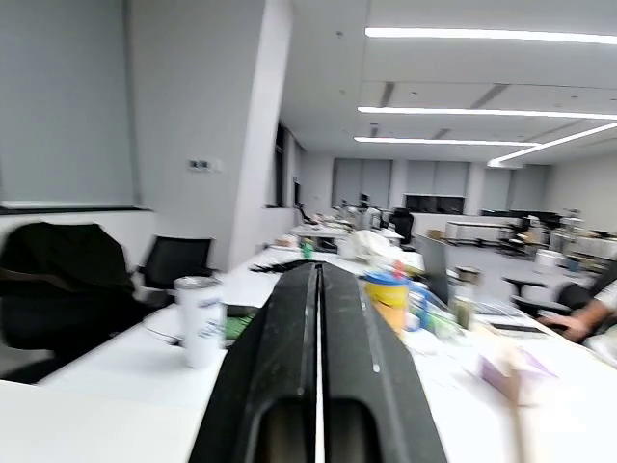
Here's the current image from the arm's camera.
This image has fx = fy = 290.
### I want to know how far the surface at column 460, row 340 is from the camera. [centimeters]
76.7 centimeters

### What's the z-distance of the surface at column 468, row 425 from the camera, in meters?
0.467 meters

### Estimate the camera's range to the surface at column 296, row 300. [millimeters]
74 millimeters

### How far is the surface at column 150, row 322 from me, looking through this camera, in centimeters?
77.8 centimeters

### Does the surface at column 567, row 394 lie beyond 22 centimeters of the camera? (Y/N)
Y

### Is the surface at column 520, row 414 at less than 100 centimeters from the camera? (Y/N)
Y

